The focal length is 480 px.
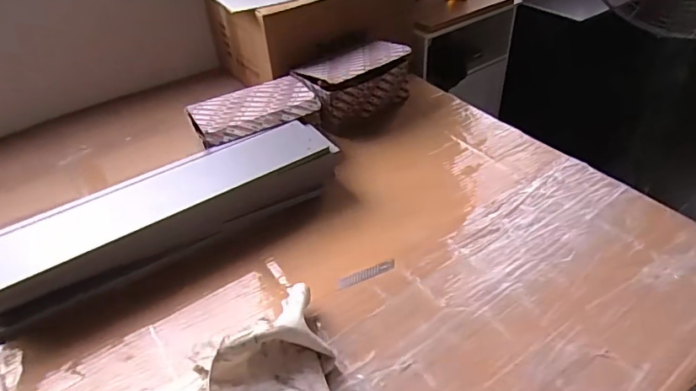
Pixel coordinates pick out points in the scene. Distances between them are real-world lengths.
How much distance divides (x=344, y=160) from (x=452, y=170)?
227 mm

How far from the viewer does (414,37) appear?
52.42 inches

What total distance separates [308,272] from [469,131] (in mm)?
507

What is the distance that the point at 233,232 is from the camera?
0.87 m

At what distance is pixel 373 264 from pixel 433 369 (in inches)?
8.02

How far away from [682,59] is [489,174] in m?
1.11

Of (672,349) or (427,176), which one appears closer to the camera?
(672,349)

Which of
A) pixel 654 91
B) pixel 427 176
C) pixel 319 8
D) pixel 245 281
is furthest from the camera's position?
pixel 654 91

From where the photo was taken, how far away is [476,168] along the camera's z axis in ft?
3.24

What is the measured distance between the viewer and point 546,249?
775 mm

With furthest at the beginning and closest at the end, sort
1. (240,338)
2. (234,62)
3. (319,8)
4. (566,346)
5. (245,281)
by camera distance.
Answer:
(234,62) > (319,8) > (245,281) > (566,346) > (240,338)

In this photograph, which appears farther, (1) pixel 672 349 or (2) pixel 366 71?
(2) pixel 366 71

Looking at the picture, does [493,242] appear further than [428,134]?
No

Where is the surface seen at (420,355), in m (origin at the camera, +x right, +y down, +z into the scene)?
(0.096, 0.210, 0.639)

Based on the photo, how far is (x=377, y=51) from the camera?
43.23 inches

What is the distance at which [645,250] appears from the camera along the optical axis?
755mm

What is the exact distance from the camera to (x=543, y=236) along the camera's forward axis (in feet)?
2.63

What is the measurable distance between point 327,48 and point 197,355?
76.2 cm

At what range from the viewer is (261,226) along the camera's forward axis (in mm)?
886

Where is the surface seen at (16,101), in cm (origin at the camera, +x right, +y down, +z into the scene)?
(-82.7, -23.6, 122.6)

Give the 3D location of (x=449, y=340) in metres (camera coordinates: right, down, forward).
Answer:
(0.138, 0.196, 0.657)

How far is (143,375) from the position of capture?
2.122ft

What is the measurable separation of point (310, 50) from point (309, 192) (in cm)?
39.8
